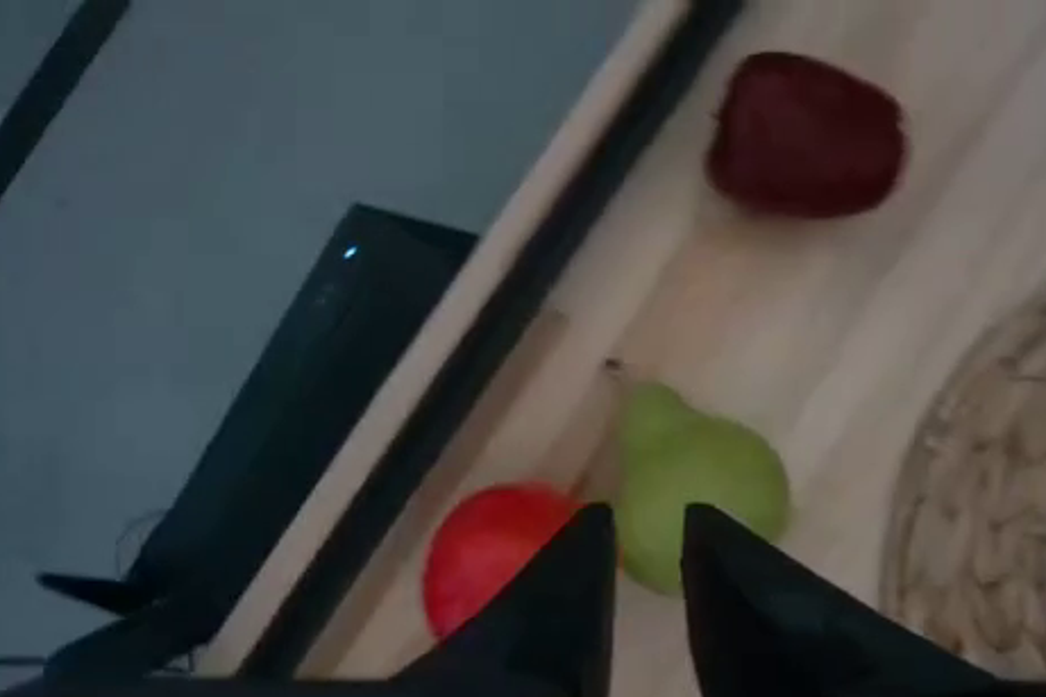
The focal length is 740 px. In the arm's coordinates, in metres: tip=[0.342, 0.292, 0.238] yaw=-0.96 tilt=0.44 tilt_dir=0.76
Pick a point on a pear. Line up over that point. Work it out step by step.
Pear: at (697, 482)
Spot straight below the gripper: (653, 503)
Error right in the image ≈ 0.017 m
Error up in the image ≈ 0.008 m
Image right, in the arm's axes = (cos(yaw), sin(yaw)) = (cos(-0.96), sin(-0.96)) = (0.574, -0.819)
Image up, in the arm's axes = (-sin(yaw), cos(yaw)) = (0.819, 0.574)
Move = error right × image right + error up × image up = 0.017 × (0.574, -0.819) + 0.008 × (0.819, 0.574) = (0.016, -0.009) m
Target = tip + move = (0.342, 0.292) + (0.016, -0.009) = (0.358, 0.283) m
Length of the move = √(0.016² + (-0.009)²) = 0.018 m
Lined up before the move (within 0.02 m)? 0.018 < 0.02, so yes
